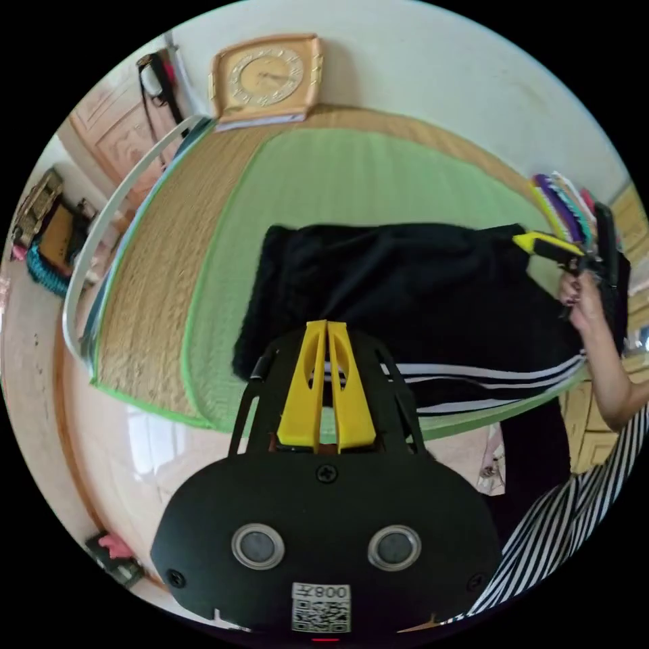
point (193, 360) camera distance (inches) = 9.2
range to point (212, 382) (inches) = 9.0
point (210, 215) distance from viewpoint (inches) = 11.3
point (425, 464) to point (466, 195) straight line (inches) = 23.3
